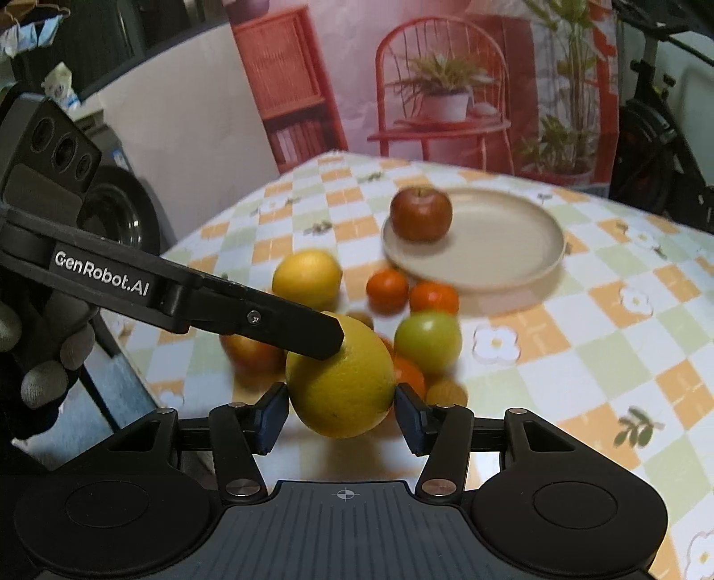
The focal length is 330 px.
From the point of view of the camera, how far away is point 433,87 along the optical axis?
29.72 inches

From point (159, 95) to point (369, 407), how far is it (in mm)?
1363

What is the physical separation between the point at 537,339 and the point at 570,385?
1.95 inches

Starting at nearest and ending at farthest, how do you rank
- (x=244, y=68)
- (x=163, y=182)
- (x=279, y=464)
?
(x=279, y=464)
(x=244, y=68)
(x=163, y=182)

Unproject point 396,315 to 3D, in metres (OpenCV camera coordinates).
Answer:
(0.047, 0.003, 0.288)

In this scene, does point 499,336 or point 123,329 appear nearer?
point 499,336

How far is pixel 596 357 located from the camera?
7.95 inches

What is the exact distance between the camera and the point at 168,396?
273 millimetres

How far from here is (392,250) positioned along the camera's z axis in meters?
0.325

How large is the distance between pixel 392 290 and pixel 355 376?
16.0 cm

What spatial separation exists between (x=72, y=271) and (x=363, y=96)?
91.9cm

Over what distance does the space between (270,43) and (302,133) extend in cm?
28.6

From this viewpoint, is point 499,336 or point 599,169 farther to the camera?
point 599,169

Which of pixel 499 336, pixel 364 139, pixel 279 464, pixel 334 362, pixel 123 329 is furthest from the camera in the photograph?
pixel 364 139

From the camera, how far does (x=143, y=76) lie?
85.5 centimetres

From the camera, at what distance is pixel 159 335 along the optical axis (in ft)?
1.125

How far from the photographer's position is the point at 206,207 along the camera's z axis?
1269 millimetres

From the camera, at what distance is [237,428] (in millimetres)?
84

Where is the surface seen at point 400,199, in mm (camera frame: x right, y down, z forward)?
(60, -116, 328)

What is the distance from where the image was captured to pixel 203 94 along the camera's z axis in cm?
95.5

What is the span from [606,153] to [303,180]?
1133 millimetres

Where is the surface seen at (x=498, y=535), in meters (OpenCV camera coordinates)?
(0.025, 0.035, 0.040)
